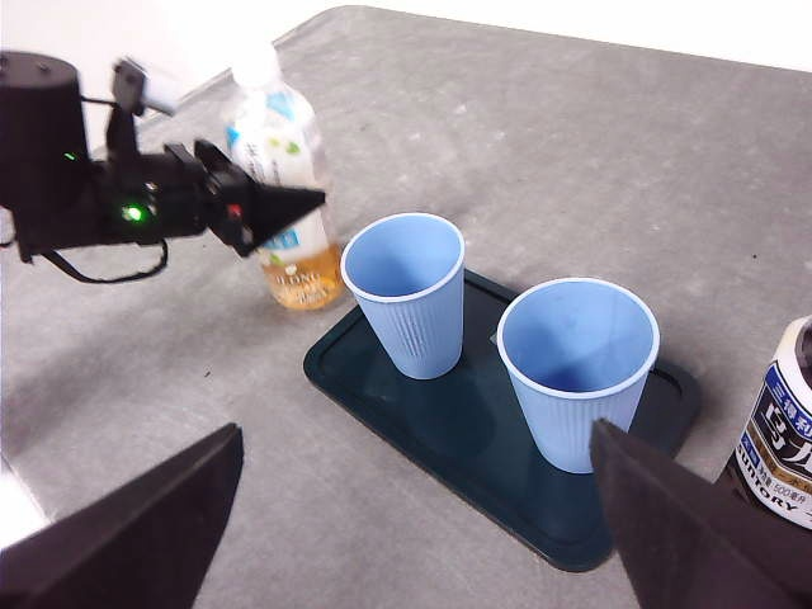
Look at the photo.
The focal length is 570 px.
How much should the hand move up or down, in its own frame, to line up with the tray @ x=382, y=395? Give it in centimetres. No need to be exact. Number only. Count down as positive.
15
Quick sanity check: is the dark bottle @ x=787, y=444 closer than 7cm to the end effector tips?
no
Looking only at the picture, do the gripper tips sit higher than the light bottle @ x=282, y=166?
no
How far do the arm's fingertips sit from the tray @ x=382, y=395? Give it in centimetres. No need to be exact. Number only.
32
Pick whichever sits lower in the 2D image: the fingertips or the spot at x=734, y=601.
the spot at x=734, y=601
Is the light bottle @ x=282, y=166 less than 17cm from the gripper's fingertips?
no
